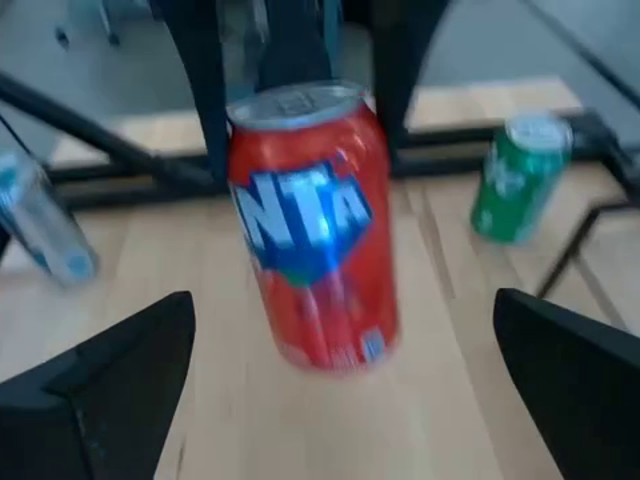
Query: I'm wondering whether the green can is less wide than 9.1 cm. Reply YES or NO.
Result: YES
Query: Please estimate the real-world length of the green can, taking its longest visible dimension. Reply in plain English.
Result: It's 12.8 cm long.
